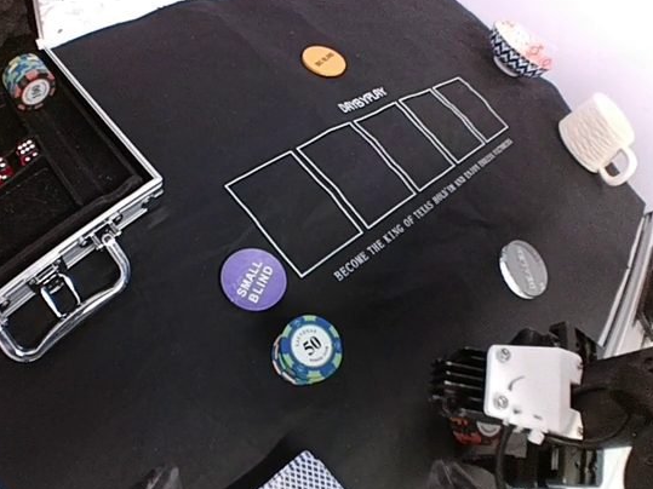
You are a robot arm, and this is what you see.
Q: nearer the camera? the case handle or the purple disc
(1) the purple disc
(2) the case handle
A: (2)
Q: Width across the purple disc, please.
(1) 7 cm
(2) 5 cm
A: (2)
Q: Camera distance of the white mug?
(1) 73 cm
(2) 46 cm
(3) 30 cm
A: (2)
